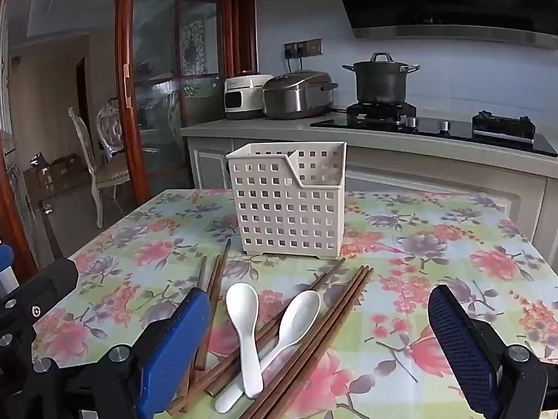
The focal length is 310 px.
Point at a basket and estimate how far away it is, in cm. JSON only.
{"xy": [288, 200], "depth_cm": 39.4}
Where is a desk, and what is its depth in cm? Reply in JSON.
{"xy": [417, 379], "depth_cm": 23.3}
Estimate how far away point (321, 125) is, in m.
1.028
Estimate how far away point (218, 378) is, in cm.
23.1
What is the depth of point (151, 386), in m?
0.063
